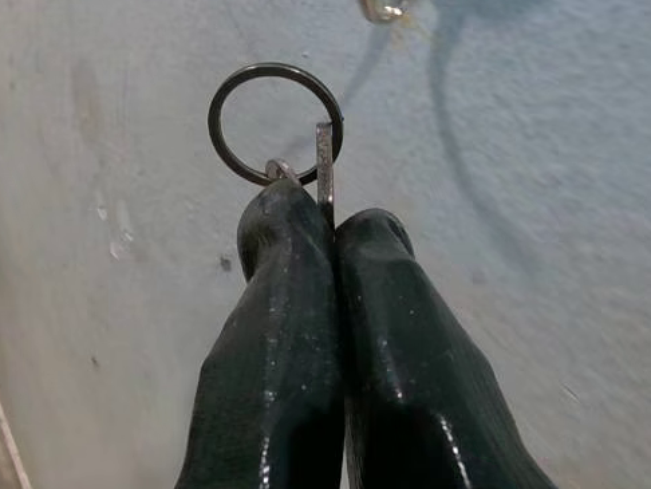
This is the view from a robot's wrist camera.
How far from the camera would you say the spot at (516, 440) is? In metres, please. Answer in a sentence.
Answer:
From the lens, the spot at (516, 440) is about 0.063 metres away.
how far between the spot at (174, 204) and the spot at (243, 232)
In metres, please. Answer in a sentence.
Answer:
From the spot at (174, 204) to the spot at (243, 232) it is 0.176 metres.
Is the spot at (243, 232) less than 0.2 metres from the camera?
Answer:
yes
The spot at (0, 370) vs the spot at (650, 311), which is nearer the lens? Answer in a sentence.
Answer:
Measured from the camera, the closer of the spot at (0, 370) and the spot at (650, 311) is the spot at (650, 311).
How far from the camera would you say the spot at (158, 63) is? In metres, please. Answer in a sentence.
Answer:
In this image, the depth of the spot at (158, 63) is roughly 0.252 metres.
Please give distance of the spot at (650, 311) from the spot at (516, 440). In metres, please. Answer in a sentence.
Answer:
The spot at (516, 440) lies at a distance from the spot at (650, 311) of about 0.074 metres.
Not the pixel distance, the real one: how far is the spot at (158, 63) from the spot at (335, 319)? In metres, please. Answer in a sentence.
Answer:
The straight-line distance between the spot at (158, 63) and the spot at (335, 319) is 0.221 metres.
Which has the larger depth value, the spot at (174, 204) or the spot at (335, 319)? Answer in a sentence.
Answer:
Looking at the spot at (174, 204) and the spot at (335, 319), the one further back is the spot at (174, 204).
